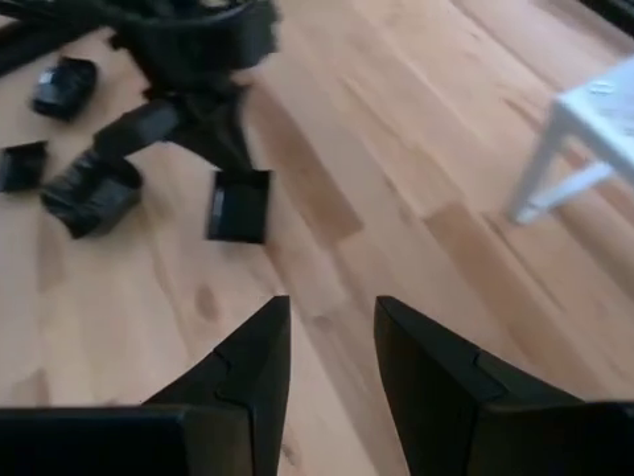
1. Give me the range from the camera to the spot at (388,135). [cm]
It's 42.1 centimeters away.
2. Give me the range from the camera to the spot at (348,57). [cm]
It's 47.5 centimeters away.
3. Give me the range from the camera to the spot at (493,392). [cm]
It's 6.1 centimeters away.
